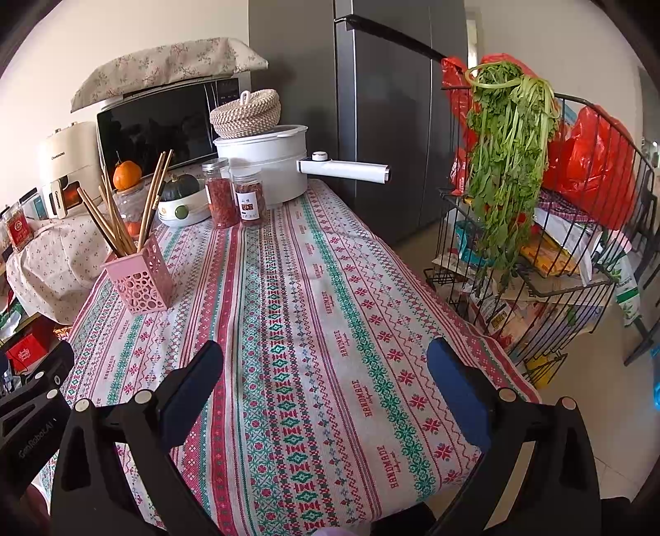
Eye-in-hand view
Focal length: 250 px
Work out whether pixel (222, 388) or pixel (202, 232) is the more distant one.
pixel (202, 232)
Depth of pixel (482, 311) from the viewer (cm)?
32.6 cm
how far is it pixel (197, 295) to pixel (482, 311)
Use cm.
43.4 cm
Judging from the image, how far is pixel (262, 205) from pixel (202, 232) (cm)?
15.5 cm
